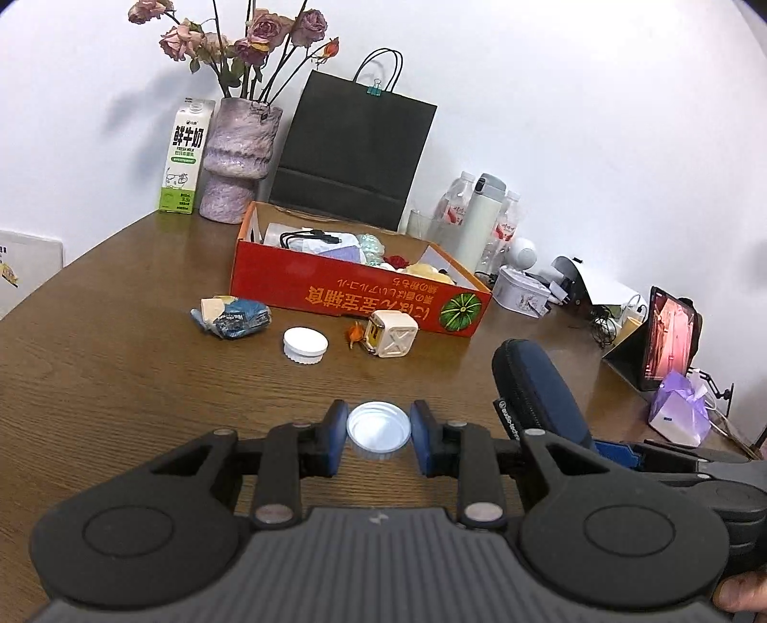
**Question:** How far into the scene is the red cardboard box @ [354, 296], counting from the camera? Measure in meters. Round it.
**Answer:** I'd say 0.41 meters.

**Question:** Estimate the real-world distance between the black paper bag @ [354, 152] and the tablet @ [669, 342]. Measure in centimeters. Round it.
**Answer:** Best guess: 72 centimeters.

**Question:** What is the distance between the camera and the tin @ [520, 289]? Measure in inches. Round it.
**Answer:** I'd estimate 26 inches.

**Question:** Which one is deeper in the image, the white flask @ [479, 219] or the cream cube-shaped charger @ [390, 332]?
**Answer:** It's the white flask.

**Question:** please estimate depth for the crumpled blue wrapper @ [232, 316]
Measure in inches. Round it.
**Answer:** That's 12 inches.

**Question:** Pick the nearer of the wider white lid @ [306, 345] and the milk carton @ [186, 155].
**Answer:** The wider white lid, it seems.

